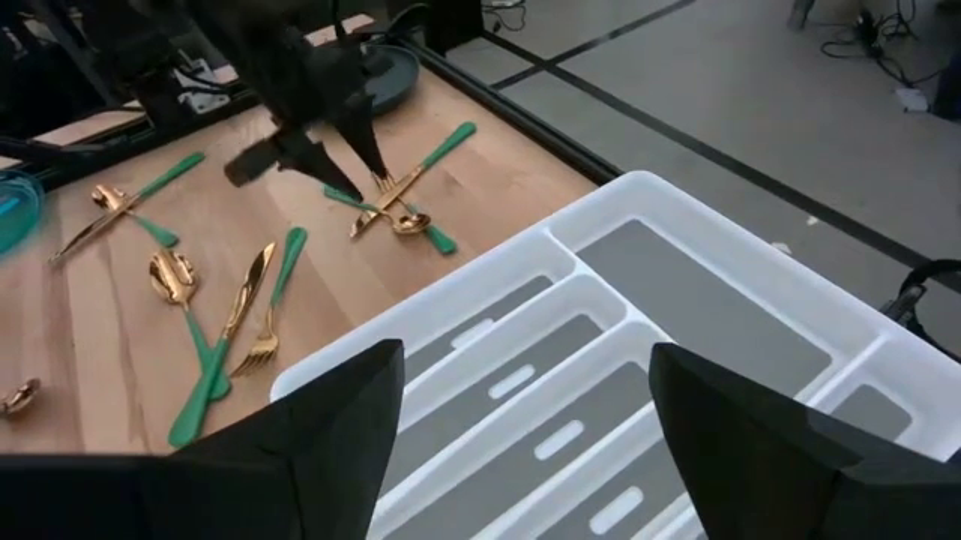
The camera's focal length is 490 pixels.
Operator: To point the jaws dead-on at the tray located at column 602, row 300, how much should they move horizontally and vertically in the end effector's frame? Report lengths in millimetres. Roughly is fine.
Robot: right 86 millimetres / down 105 millimetres
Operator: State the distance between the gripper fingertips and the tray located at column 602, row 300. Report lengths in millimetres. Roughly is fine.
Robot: 299 millimetres
